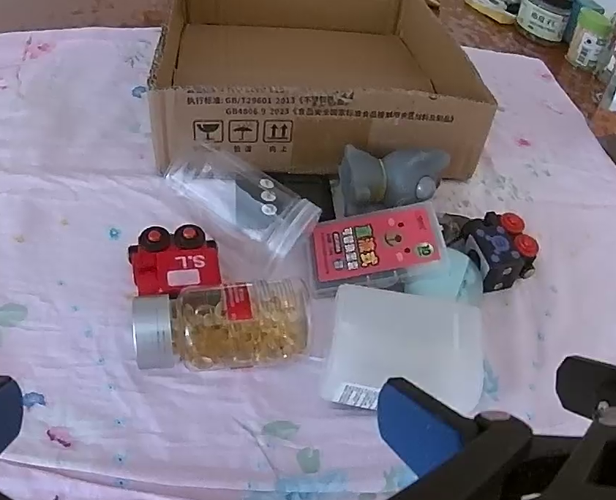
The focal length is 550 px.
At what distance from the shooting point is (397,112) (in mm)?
371

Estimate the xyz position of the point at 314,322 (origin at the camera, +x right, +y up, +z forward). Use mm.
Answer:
(4, -43, 325)

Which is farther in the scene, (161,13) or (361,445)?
(161,13)

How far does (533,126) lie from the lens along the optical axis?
0.515m

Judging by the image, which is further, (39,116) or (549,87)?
(549,87)

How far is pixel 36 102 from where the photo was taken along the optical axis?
0.429 m

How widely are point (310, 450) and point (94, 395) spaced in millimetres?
119

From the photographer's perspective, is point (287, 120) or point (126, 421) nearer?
point (126, 421)

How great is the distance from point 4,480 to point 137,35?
462mm

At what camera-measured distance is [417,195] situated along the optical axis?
0.368 metres

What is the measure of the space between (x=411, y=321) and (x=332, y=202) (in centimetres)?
13.0

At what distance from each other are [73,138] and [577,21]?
0.669m

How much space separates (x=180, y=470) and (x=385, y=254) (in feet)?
0.576

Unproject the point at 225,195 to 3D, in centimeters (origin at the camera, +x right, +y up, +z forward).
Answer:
(-5.2, 3.5, 34.6)

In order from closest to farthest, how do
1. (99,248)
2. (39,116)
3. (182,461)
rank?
1. (182,461)
2. (99,248)
3. (39,116)

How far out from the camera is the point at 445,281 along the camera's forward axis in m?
0.331

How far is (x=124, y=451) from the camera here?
252 millimetres

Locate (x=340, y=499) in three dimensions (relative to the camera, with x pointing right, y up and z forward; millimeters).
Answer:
(21, -125, 255)

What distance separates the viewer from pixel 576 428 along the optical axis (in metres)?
0.297

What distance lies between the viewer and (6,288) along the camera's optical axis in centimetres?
30.1

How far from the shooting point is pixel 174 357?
265 mm

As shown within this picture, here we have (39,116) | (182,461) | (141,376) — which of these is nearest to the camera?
(182,461)

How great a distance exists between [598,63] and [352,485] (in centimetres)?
63.8
